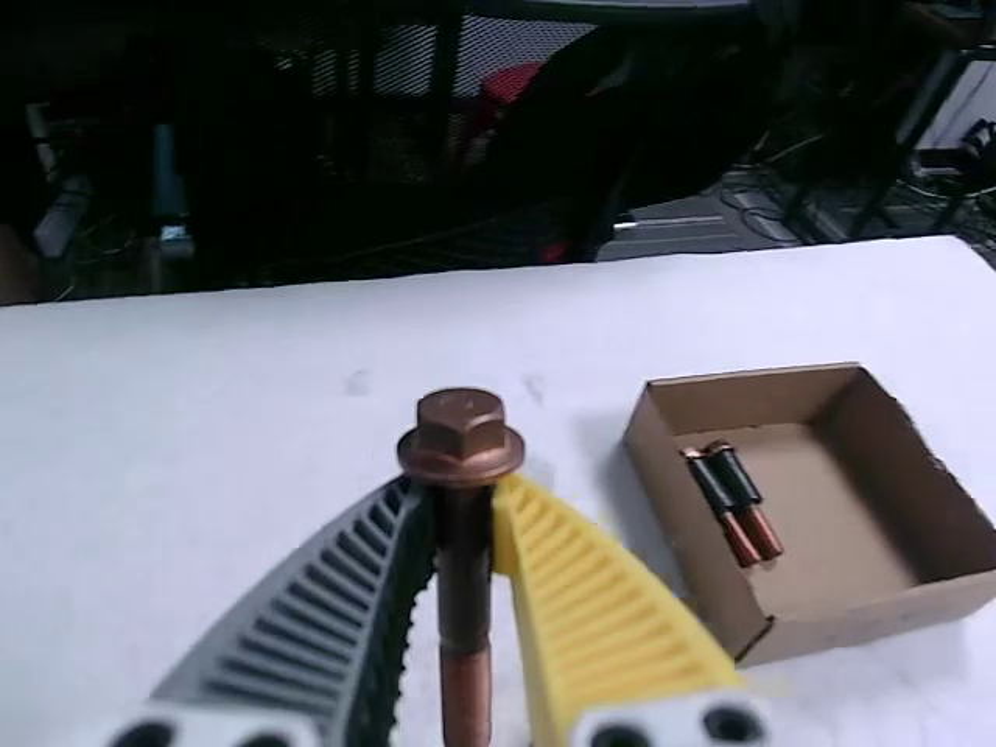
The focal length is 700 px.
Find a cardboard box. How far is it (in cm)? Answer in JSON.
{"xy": [691, 561], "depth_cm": 35.9}
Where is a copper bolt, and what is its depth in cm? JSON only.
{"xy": [461, 537], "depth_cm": 11.5}
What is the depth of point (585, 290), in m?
0.524
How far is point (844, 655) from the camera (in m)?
0.351
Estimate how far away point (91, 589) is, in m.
0.319
